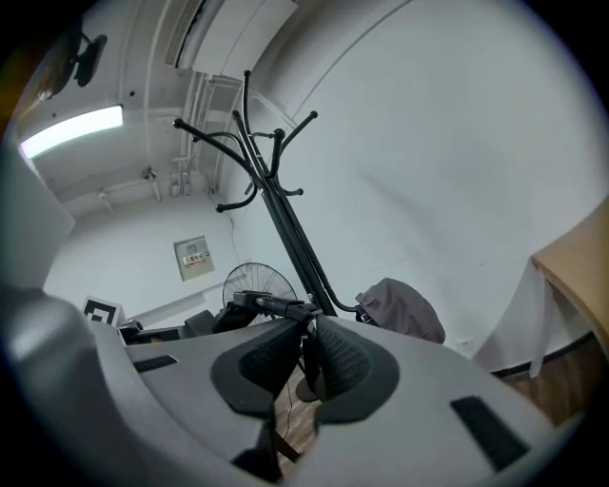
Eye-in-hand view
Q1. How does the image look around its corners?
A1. The corners are dark because of the round, fisheye-style view.

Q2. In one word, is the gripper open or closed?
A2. Open

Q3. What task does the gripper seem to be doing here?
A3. No clear task is visible; the gripper is just pointed toward a black coat stand and holds nothing obvious.

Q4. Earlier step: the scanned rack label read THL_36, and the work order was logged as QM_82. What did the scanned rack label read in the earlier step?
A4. The scanned rack label read THL_36.

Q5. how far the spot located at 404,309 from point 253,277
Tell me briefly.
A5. Around 1.33 metres, point to point.

